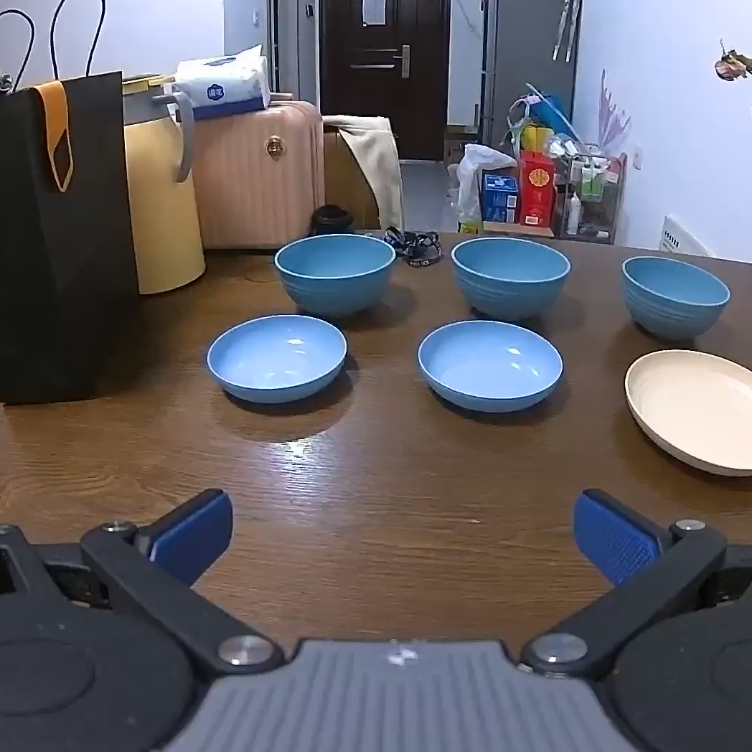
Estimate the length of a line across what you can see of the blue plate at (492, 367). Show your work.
Physical span ≈ 14.7 cm
Edges: (418, 359), (561, 374)
Span in the image = √((561 - 418)² + (374 - 359)²) = 144 px
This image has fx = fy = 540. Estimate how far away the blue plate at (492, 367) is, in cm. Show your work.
Depth = focal length × physical span / span in the image = 540 × 14.7 / 144 = 55.1 cm
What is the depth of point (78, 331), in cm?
49.0
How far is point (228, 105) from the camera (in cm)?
70.6
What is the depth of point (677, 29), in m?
1.476
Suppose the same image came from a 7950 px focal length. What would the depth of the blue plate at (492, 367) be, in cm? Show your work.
Depth = focal length × physical span / span in the image = 7950 × 14.7 / 144 = 811.6 cm
